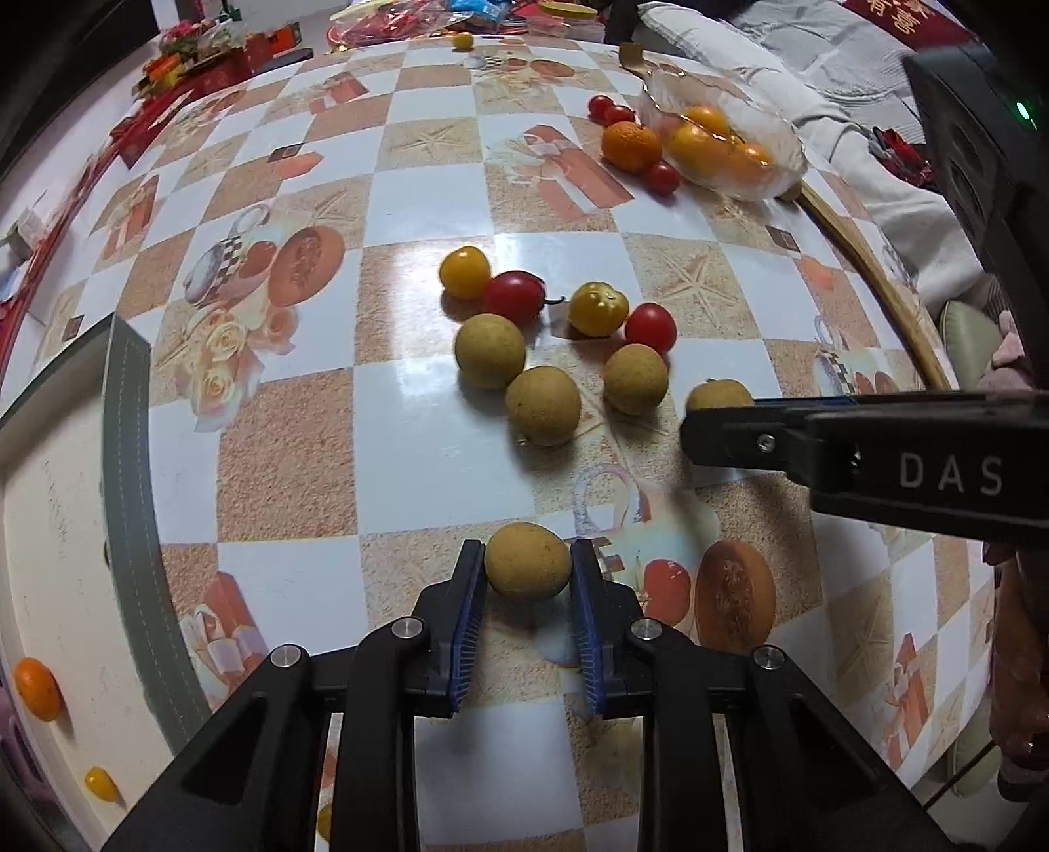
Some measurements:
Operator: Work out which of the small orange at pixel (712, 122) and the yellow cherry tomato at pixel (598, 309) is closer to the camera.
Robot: The yellow cherry tomato is closer.
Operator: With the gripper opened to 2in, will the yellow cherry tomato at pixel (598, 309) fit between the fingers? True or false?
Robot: true
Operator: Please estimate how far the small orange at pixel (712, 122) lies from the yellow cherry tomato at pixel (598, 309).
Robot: Best guess: 21.5cm.
